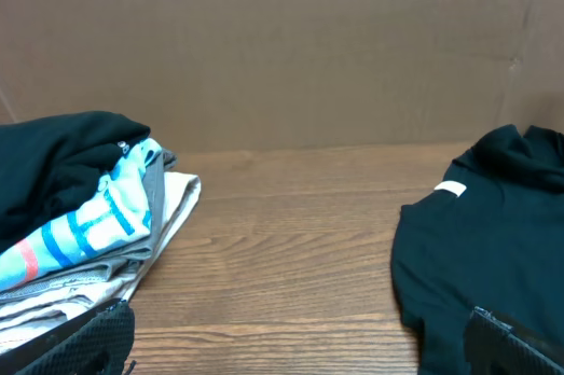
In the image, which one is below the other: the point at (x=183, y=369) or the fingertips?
The point at (x=183, y=369) appears below the fingertips in the image.
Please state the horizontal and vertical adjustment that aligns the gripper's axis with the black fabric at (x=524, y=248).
Move the gripper 0.232 metres right and 0.138 metres down.
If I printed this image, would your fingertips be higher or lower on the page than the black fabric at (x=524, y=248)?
The fingertips are lower in the image.
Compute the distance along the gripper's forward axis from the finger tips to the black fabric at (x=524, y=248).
Estimated 0.232 metres.
